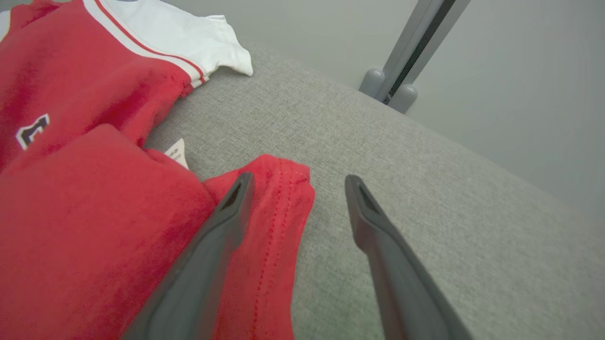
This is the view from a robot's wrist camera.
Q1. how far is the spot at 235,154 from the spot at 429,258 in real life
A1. 12.4 cm

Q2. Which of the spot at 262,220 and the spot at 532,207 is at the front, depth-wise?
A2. The spot at 262,220

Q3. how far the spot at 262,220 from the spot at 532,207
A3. 21.2 cm

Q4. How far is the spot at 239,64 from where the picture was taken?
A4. 17.9 cm

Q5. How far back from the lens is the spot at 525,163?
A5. 41.7 cm

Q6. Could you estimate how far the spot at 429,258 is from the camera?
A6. 12.7 cm

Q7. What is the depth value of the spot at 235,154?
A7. 13.8 cm

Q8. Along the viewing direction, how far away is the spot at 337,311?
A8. 10.3 cm

